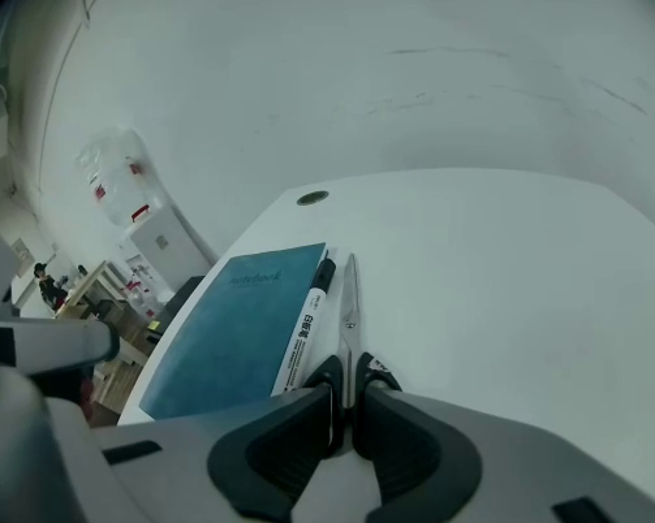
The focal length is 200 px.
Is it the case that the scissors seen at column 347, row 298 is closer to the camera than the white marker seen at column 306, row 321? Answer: no
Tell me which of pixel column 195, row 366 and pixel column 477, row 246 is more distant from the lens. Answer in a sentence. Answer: From the camera's viewpoint, the farther of pixel column 195, row 366 and pixel column 477, row 246 is pixel column 477, row 246.
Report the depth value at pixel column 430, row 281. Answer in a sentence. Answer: From where the picture was taken, pixel column 430, row 281 is about 6.1 inches away.
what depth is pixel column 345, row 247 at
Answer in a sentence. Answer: The estimated depth of pixel column 345, row 247 from the camera is 9.1 inches.
